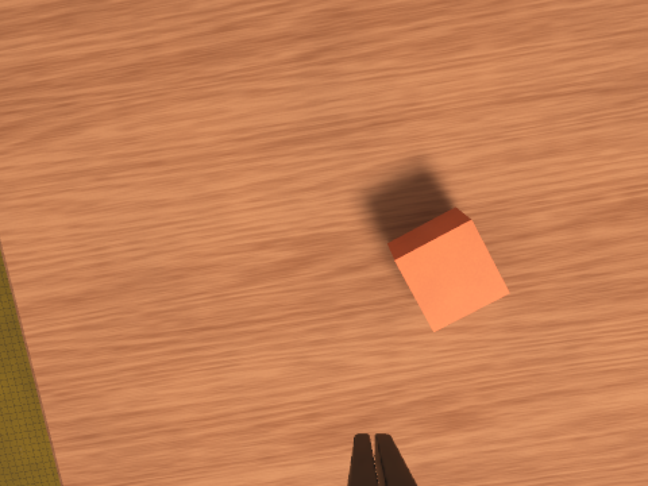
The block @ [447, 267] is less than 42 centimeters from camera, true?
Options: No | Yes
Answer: Yes
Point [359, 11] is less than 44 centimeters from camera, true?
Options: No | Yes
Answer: Yes
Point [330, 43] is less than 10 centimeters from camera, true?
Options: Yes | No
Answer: No
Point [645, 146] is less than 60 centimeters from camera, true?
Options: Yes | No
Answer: Yes
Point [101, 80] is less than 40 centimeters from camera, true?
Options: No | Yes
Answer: Yes
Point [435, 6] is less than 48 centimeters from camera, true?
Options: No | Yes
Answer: Yes
